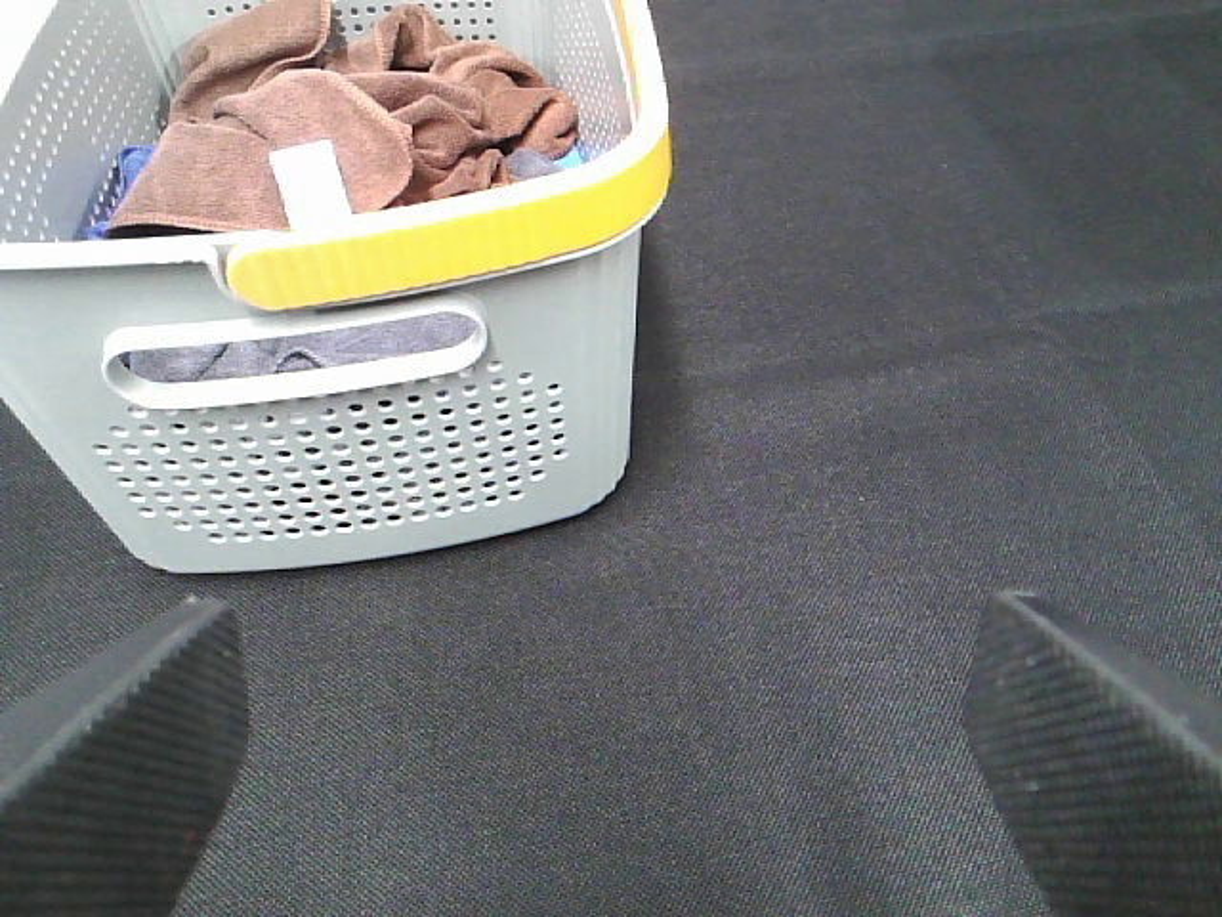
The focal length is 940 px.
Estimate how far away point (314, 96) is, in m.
0.436
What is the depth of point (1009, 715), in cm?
11.2
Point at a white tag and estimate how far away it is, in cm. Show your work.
Location: (306, 186)
Edges: (282, 194), (343, 178)
Span in pixels = sqrt((343 - 282)**2 + (194 - 178)**2) = 63 px
True span ~ 2.6 cm
Distance = focal length * true span / span in pixels = 940 * 2.6 / 63 = 38.8 cm
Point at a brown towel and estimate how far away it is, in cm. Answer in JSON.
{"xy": [365, 115], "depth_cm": 43.1}
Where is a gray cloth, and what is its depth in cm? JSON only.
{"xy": [323, 352], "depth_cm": 38.5}
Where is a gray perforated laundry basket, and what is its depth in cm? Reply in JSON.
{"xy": [365, 461], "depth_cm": 36.4}
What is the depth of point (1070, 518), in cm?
43.1
